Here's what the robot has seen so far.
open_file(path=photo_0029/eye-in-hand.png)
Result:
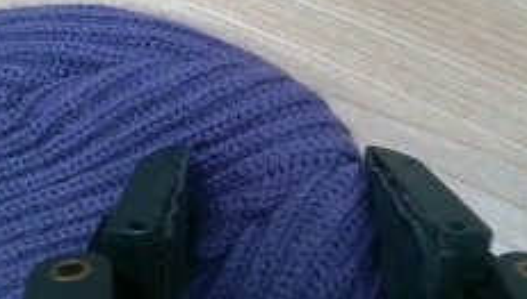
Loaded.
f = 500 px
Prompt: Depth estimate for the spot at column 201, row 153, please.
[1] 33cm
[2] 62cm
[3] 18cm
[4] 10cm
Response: 4

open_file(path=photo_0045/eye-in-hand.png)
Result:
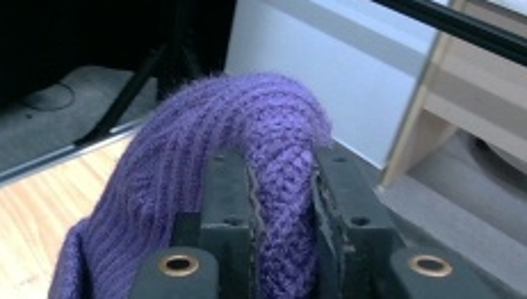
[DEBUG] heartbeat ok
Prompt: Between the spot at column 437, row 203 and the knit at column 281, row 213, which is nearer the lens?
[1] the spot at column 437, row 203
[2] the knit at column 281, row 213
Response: 2

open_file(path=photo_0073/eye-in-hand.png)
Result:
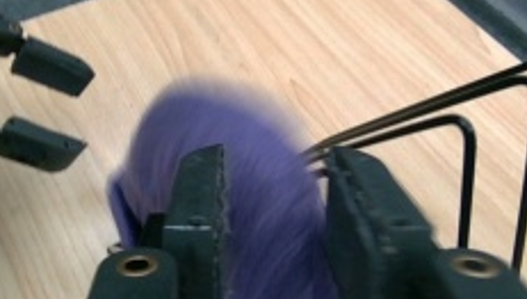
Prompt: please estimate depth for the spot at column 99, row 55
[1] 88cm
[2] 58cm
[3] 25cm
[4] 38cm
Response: 4

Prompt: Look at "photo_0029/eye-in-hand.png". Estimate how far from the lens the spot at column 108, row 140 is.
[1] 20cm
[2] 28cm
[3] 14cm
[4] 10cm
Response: 4

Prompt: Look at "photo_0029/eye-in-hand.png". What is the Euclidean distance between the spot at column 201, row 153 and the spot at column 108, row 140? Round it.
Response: 2cm

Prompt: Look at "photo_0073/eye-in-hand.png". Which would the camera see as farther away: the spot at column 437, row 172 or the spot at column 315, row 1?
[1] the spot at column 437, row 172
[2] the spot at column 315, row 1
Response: 2

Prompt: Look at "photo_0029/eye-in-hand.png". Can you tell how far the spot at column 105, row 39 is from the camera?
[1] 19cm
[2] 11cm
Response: 2

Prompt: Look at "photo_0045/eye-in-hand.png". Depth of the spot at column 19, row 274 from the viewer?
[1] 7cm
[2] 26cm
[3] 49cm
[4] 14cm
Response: 3

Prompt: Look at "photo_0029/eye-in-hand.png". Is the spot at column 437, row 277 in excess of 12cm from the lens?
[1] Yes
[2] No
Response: 2

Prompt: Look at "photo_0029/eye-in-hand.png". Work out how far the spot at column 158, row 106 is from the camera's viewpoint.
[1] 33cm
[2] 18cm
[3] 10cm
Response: 3

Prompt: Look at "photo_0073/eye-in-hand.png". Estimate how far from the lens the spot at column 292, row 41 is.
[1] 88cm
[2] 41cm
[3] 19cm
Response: 2

